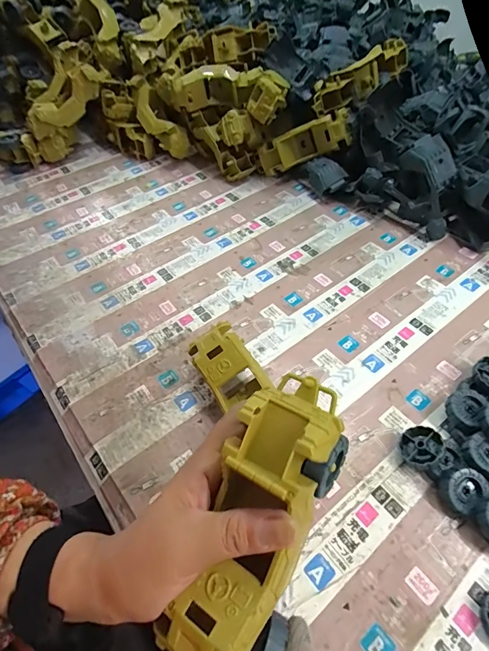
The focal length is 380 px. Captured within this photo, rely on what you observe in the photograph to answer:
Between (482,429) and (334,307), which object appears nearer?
(482,429)

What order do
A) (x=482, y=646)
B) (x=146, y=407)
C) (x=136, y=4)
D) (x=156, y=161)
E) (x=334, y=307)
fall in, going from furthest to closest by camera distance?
(x=136, y=4)
(x=156, y=161)
(x=334, y=307)
(x=146, y=407)
(x=482, y=646)

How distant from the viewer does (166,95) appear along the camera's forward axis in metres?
0.696

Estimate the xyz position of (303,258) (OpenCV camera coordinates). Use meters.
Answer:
(0.086, -0.098, 0.551)

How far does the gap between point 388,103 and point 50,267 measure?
568mm

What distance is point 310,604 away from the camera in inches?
11.70

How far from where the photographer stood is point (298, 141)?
662 mm

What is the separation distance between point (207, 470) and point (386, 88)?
0.594 m

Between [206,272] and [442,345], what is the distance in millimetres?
317

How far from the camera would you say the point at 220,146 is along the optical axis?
67.3cm

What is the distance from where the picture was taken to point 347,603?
297mm

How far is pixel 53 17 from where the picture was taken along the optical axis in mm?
791

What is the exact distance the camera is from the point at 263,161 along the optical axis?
25.67 inches

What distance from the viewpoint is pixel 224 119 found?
64.7cm

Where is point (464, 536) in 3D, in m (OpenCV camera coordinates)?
(0.187, 0.180, 0.324)

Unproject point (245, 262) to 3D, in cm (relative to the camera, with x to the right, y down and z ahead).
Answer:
(0.1, -9.1, 55.1)

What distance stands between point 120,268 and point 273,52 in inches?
18.97

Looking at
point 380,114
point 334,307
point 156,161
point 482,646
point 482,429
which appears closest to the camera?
point 482,646

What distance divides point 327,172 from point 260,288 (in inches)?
9.98

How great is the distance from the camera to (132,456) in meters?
0.376

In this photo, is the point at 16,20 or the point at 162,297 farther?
the point at 16,20

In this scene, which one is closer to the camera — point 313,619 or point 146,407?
point 313,619

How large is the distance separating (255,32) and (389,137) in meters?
0.316
